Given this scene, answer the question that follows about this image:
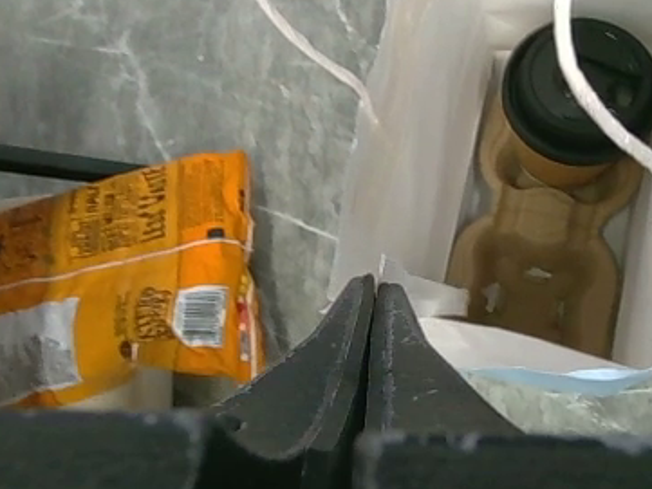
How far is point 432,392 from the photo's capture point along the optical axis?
8.8 centimetres

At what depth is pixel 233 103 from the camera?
0.580 metres

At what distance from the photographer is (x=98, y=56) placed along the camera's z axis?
0.630 m

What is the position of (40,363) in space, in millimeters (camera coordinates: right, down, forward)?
(-184, 77, 487)

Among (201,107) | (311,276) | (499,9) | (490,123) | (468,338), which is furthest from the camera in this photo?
(201,107)

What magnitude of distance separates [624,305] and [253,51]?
1.164ft

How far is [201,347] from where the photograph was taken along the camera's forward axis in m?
0.468

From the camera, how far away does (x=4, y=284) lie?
51.9 centimetres

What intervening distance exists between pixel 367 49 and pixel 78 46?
0.858ft

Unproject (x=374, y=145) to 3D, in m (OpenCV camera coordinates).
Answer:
(0.019, -0.037, 0.262)

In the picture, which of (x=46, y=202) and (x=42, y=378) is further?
(x=46, y=202)

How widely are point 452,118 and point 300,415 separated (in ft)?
1.114

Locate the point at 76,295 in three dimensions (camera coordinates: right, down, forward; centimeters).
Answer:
(-16.6, 3.3, 49.8)

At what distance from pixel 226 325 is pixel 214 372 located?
0.031m

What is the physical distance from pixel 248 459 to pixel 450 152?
381 millimetres

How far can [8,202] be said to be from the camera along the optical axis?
1.861 ft

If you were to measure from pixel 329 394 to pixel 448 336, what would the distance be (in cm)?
14.9

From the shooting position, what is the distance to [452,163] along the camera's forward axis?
0.420 metres

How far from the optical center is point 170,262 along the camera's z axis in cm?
49.0

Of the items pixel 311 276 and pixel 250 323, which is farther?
pixel 311 276

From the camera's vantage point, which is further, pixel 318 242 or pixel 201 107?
pixel 201 107

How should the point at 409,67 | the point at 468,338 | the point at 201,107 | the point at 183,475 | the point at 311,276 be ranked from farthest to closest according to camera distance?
the point at 201,107, the point at 311,276, the point at 409,67, the point at 468,338, the point at 183,475

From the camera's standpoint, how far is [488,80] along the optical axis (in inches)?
18.68
